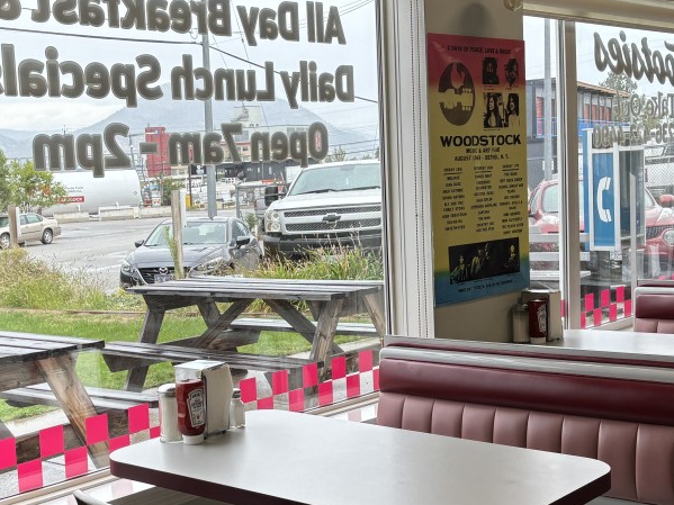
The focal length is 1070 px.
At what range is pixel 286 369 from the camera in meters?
3.64

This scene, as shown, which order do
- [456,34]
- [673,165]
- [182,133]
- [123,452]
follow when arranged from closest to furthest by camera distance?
[123,452], [182,133], [456,34], [673,165]

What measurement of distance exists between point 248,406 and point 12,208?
3.59 ft

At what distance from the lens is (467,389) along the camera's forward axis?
326 cm

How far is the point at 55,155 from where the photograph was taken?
2.92 meters

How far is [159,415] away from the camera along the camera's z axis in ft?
9.93

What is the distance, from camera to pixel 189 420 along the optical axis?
9.28 feet

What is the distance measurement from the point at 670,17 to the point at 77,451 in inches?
157

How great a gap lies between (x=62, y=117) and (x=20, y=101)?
0.47 ft

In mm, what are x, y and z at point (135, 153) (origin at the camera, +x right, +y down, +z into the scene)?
(-597, -293, 3126)

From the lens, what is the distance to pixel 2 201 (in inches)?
111

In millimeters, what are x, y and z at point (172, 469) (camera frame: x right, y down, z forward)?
(-402, 531, 2568)

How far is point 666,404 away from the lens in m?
2.89

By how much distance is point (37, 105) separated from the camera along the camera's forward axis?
2.86m

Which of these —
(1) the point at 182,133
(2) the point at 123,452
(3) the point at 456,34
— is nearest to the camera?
(2) the point at 123,452

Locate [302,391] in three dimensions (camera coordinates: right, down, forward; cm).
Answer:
(-12, 49, 370)

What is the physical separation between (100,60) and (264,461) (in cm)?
124

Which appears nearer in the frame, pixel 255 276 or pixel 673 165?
pixel 255 276

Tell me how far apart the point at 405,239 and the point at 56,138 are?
1566 millimetres

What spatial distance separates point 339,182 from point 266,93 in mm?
488

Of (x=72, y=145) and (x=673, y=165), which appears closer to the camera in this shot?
(x=72, y=145)

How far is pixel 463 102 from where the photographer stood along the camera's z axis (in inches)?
164

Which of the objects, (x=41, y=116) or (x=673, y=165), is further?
(x=673, y=165)
